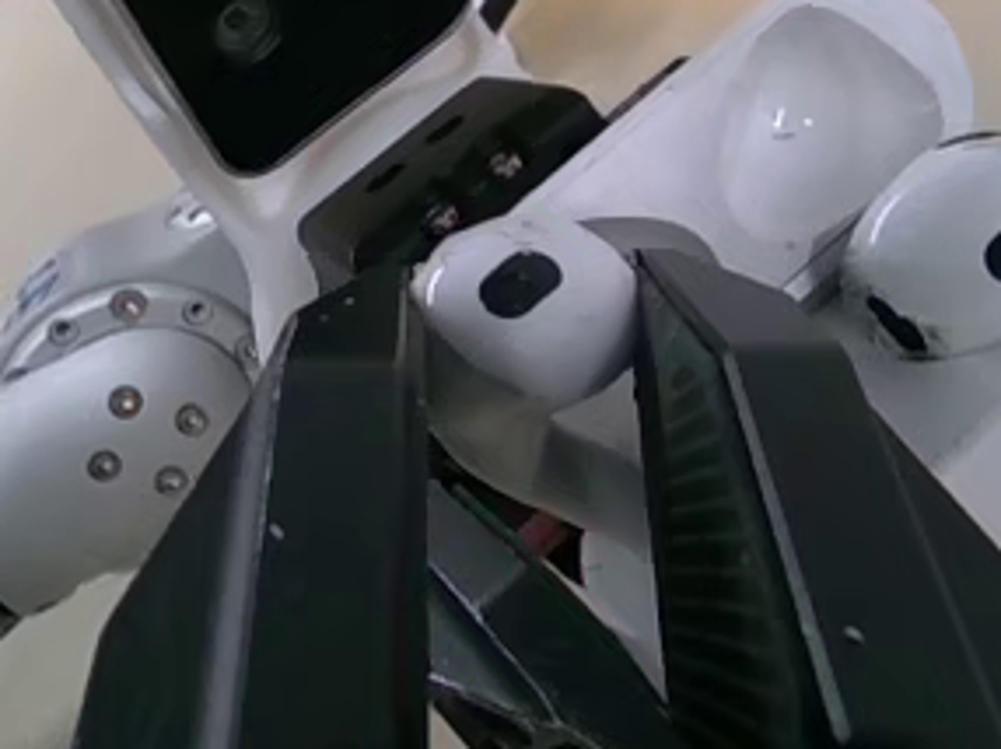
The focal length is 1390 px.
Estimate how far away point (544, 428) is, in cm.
10.4
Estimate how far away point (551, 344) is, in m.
0.099
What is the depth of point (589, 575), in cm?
11.7
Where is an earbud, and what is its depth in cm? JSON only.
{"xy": [978, 243], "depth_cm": 11.7}
